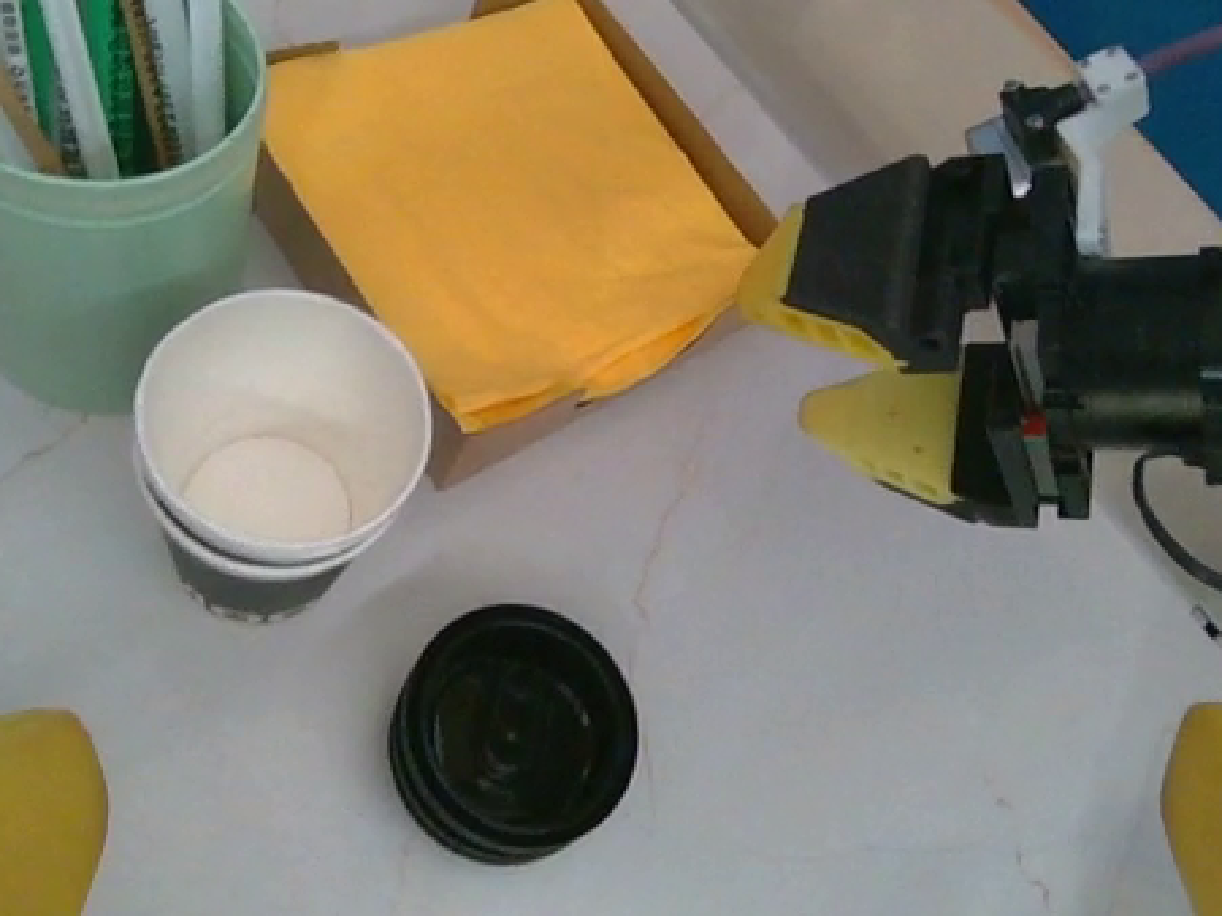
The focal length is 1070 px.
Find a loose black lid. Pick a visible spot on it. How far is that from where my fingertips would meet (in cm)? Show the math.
Where the fingertips would meet: at (631, 763), depth ≈ 9.4 cm
Loose black lid: at (510, 733), depth ≈ 40.1 cm
Forward = object depth - fingertip depth = 40.1 - 9.4 = 30.7 cm
Right of the fingertips ≈ -4.0 cm
Down from the fingertips ≈ 10.3 cm
Straight-line distance = √(forward² + right² + down²) = √(30.7² + (-4.0)² + 10.3²) = 32.6 cm
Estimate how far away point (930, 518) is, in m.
0.557
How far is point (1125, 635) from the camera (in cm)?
56.5
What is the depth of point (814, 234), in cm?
31.1
